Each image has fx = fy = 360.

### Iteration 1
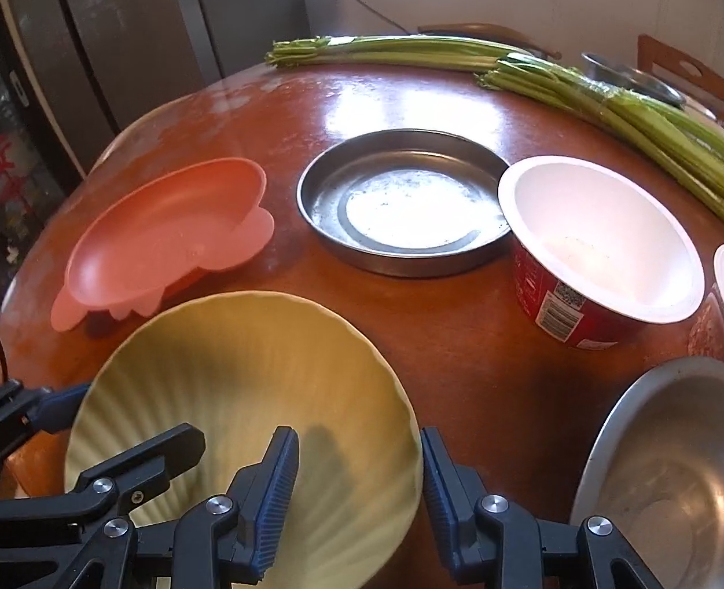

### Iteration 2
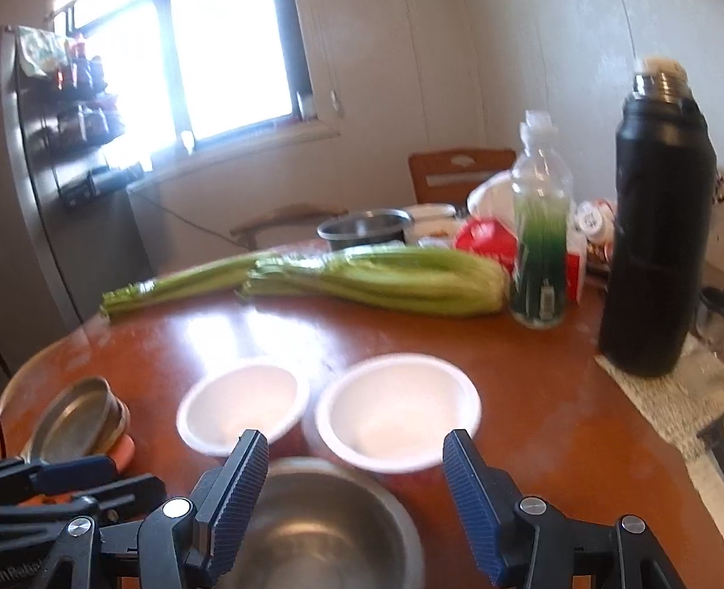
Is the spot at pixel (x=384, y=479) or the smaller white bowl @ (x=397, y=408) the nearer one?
Pretty sure it's the spot at pixel (x=384, y=479).
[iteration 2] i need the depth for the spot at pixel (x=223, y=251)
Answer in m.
Roughly 1.455 m.
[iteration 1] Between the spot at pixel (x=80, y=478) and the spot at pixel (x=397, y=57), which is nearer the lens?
That would be the spot at pixel (x=80, y=478).
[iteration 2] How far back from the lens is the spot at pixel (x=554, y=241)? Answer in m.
Somewhere near 0.325 m.
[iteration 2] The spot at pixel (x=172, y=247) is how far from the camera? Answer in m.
1.407 m.
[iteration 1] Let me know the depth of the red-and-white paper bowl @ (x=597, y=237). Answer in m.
Roughly 0.170 m from the viewpoint.
